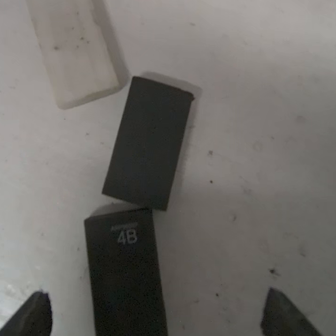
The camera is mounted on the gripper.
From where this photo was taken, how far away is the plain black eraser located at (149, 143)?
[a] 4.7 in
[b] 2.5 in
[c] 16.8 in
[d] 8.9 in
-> a
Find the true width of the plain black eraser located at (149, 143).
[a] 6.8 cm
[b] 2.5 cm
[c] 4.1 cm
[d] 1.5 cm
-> b
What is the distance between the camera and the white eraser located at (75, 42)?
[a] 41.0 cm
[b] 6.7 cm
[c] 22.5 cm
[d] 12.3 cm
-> d
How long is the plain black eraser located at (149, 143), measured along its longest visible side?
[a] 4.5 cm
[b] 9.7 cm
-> a
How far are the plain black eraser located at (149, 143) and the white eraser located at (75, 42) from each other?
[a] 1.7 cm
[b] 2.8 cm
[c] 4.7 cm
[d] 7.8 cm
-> c
